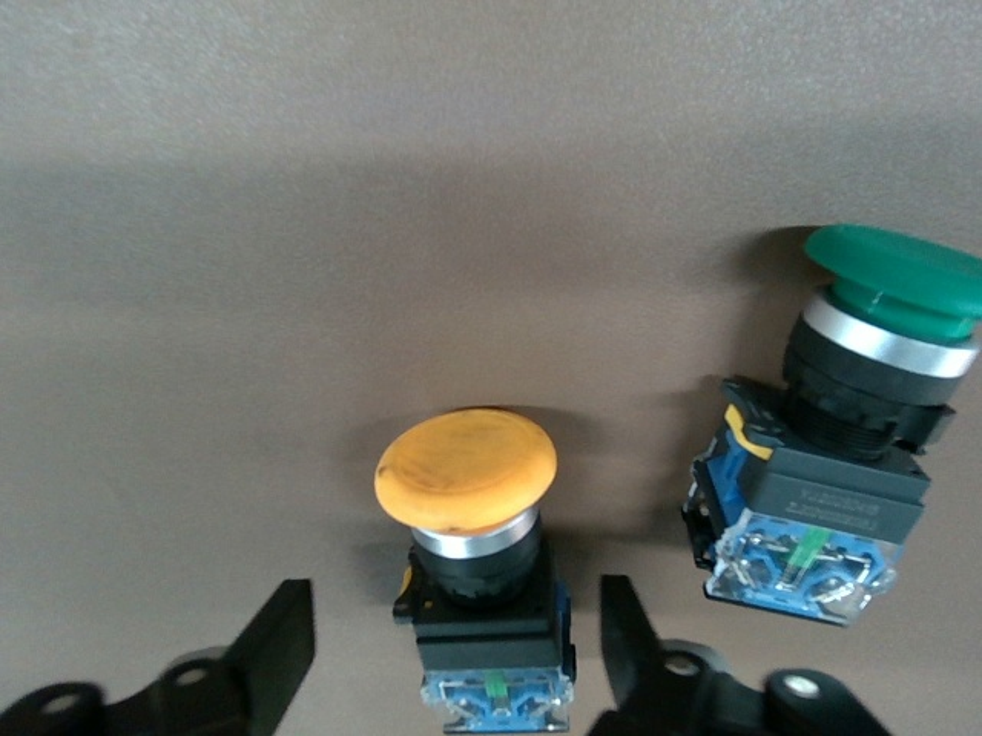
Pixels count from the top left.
> Rotating the picture 90 degrees counterclockwise, which would sit farther left, the green-capped button at (915, 287) or the orange-yellow button at (468, 468)?
[A] the orange-yellow button
[B] the green-capped button
[B] the green-capped button
> Sliding a ruler held flat across the picture from its top edge downward, which of the orange-yellow button at (468, 468) or the green-capped button at (915, 287) does the ruler reach first?
[A] the orange-yellow button
[B] the green-capped button
[B] the green-capped button
